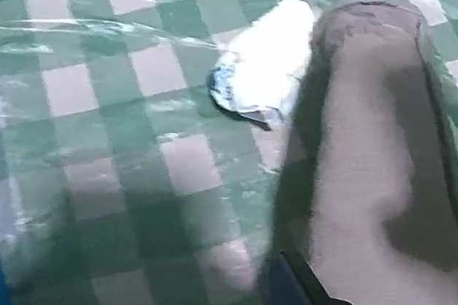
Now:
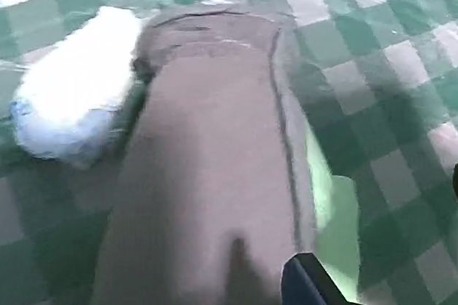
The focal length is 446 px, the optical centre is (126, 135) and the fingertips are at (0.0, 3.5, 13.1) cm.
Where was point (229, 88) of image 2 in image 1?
[392, 62]
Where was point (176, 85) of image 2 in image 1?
[354, 56]
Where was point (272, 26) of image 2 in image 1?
[416, 17]
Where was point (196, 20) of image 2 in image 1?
[364, 8]
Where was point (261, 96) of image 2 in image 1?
[416, 70]
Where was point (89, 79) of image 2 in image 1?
[283, 51]
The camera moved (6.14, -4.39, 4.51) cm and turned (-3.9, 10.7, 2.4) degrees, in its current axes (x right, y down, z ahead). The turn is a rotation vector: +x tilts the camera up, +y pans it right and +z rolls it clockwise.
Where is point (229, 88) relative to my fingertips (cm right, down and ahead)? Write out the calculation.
In image 1: (392, 62)
Lens distortion: too large to triangulate
Depth by eye ≈ 18.8 cm
Right of the camera = (x - centre x) × depth / focal length = (229 - 126) × 18.8 / 446 = 4.3 cm
Down from the camera = (y - centre y) × depth / focal length = (88 - 135) × 18.8 / 446 = -2.0 cm
Offset = (right, down, depth) - fingertips = (4.3, -2.0, 18.8) - (0.0, 3.5, 13.1) = (4.3, -5.5, 5.7) cm
Between the fingers? no
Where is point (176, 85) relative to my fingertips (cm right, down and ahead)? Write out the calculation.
In image 1: (354, 56)
Lens distortion: too large to triangulate
Depth by eye ≈ 18.7 cm
Right of the camera = (x - centre x) × depth / focal length = (176 - 126) × 18.7 / 446 = 2.1 cm
Down from the camera = (y - centre y) × depth / focal length = (85 - 135) × 18.7 / 446 = -2.1 cm
Offset = (right, down, depth) - fingertips = (2.1, -2.1, 18.7) - (0.0, 3.5, 13.1) = (2.1, -5.6, 5.6) cm
Between the fingers? no
